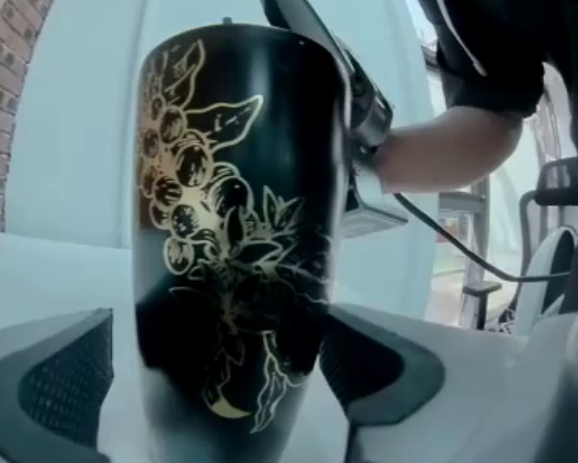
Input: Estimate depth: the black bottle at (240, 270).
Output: About 3.1 inches.
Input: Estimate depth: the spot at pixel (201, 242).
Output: About 3.0 inches.
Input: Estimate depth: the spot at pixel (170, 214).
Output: About 2.9 inches.
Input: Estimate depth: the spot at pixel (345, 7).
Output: About 25.7 inches.
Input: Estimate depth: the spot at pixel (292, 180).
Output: About 3.2 inches.
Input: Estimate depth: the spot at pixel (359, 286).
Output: About 29.7 inches.
